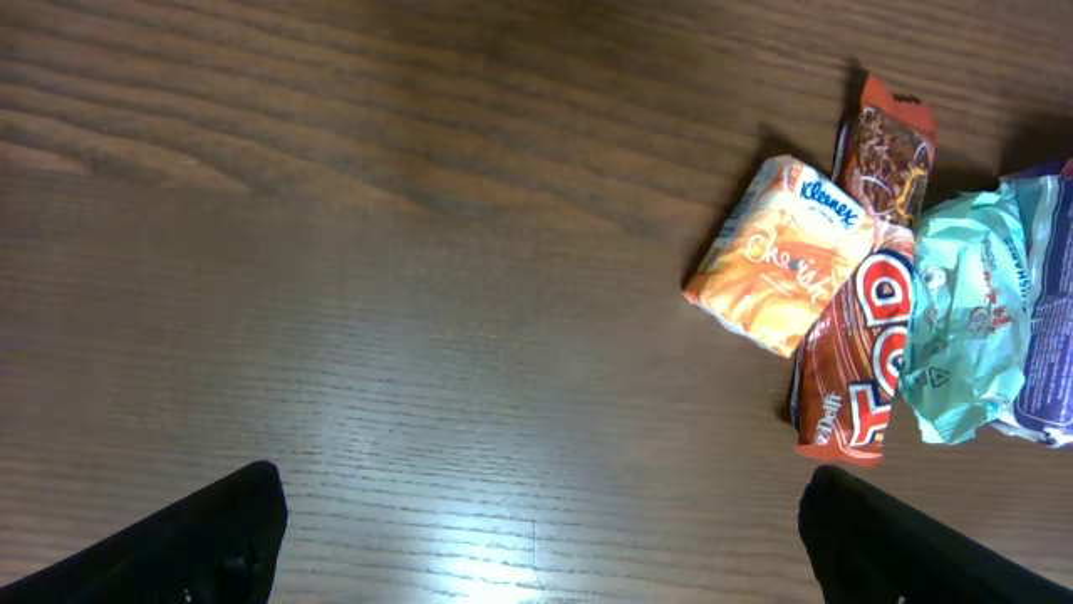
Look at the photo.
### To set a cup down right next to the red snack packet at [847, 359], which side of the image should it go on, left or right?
right

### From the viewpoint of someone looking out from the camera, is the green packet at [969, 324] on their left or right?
right

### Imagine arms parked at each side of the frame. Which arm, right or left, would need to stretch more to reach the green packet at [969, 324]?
left

